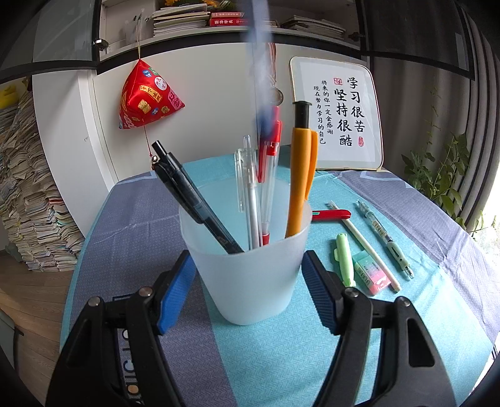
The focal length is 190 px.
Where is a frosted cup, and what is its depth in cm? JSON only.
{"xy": [250, 266], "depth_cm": 8.4}
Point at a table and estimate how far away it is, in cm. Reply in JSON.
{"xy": [281, 360], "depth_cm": 10.5}
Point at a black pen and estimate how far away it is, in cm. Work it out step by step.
Pixel: (187, 194)
Opposite edges: (183, 208), (201, 194)
Size in pixels = √((201 - 183)² + (208 - 194)²) = 23 px
Physical size ≈ 1.4 cm
Distance from the camera = focal length · physical size / size in pixels = 190 · 1.4 / 23 = 11.6 cm
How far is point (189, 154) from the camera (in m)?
0.592
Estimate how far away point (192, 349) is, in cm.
11.2
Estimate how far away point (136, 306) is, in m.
0.061
